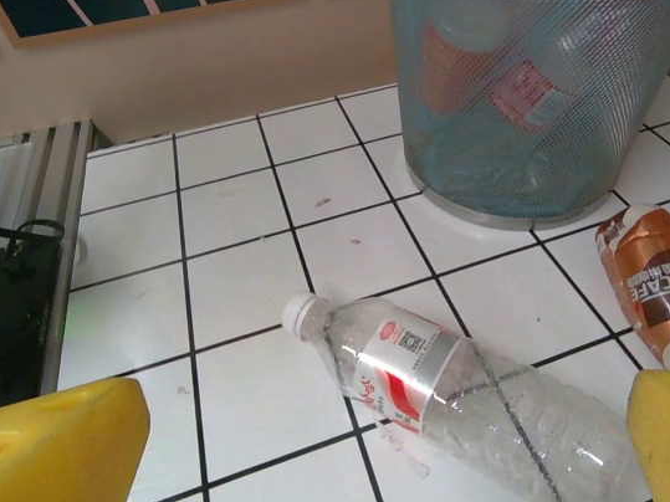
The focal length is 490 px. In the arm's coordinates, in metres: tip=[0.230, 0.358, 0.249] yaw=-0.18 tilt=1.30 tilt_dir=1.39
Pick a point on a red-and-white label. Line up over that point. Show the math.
Red-and-white label: pixel (412, 370)
Going straight down, the gripper lands: below the image
Gap right in the image ≈ 0.013 m
Gap up in the image ≈ 0.105 m
Image right, in the arm's axes = (cos(yaw), sin(yaw)) = (cos(-0.18), sin(-0.18)) = (0.984, -0.179)
Image up, in the arm's axes = (-sin(yaw), cos(yaw)) = (0.179, 0.984)
Move = gap right * image right + gap up * image up = 0.013 * (0.984, -0.179) + 0.105 * (0.179, 0.984) = (0.032, 0.101) m
Goal = tip + move = (0.230, 0.358) + (0.032, 0.101) = (0.262, 0.459) m
Distance to move = sqrt(0.032^2 + 0.101^2) = 0.106 m
Lined up before the move (within 0.02 m)? 0.106 >= 0.02, so no
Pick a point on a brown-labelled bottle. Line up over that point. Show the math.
Brown-labelled bottle: pixel (660, 291)
Going straight down, the gripper lands: below the image
Gap right in the image ≈ 0.183 m
Gap up in the image ≈ 0.161 m
Image right, in the arm's axes = (cos(yaw), sin(yaw)) = (cos(-0.18), sin(-0.18)) = (0.984, -0.179)
Image up, in the arm's axes = (-sin(yaw), cos(yaw)) = (0.179, 0.984)
Move = gap right * image right + gap up * image up = 0.183 * (0.984, -0.179) + 0.161 * (0.179, 0.984) = (0.209, 0.126) m
Goal = tip + move = (0.230, 0.358) + (0.209, 0.126) = (0.439, 0.484) m
Distance to move = sqrt(0.209^2 + 0.126^2) = 0.244 m
Lined up before the move (within 0.02 m)? 0.244 >= 0.02, so no
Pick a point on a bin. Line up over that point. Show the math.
Bin: pixel (536, 66)
Going straight down, the gripper lands: below the image
Gap right in the image ≈ 0.101 m
Gap up in the image ≈ 0.252 m
Image right, in the arm's axes = (cos(yaw), sin(yaw)) = (cos(-0.18), sin(-0.18)) = (0.984, -0.179)
Image up, in the arm's axes = (-sin(yaw), cos(yaw)) = (0.179, 0.984)
Move = gap right * image right + gap up * image up = 0.101 * (0.984, -0.179) + 0.252 * (0.179, 0.984) = (0.144, 0.230) m
Goal = tip + move = (0.230, 0.358) + (0.144, 0.230) = (0.374, 0.588) m
Distance to move = sqrt(0.144^2 + 0.230^2) = 0.271 m
Lined up before the move (within 0.02 m)? 0.271 >= 0.02, so no
